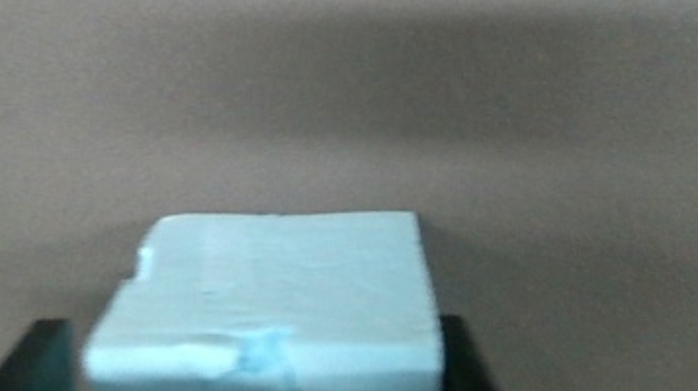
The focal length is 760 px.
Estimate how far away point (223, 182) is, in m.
0.176
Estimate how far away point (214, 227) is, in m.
0.171
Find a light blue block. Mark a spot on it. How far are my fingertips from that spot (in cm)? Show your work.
Where the fingertips would meet: pixel (251, 379), depth ≈ 16.4 cm
Light blue block: pixel (264, 358), depth ≈ 12.3 cm
Forward = object depth - fingertip depth = 12.3 - 16.4 = -4.1 cm
Right of the fingertips ≈ 0.5 cm
Down from the fingertips ≈ -1.9 cm
Distance = sqrt(forward^2 + right^2 + down^2) = sqrt((-4.1)^2 + 0.5^2 + (-1.9)^2) = 4.5 cm
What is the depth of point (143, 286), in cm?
14.4
